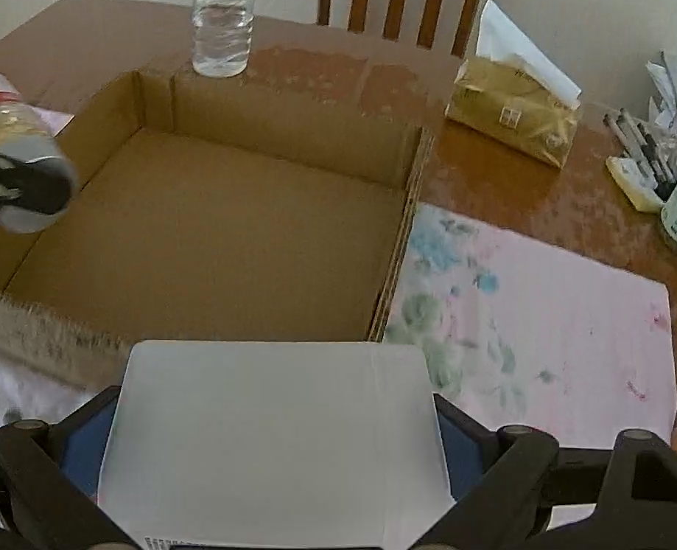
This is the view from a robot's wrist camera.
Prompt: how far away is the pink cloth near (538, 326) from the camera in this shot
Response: I'd say 38.7cm.

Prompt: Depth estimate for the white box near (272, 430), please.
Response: Estimated at 11.5cm.

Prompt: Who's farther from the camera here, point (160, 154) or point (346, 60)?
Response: Probably point (346, 60).

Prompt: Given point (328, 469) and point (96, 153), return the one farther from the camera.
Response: It's point (96, 153).

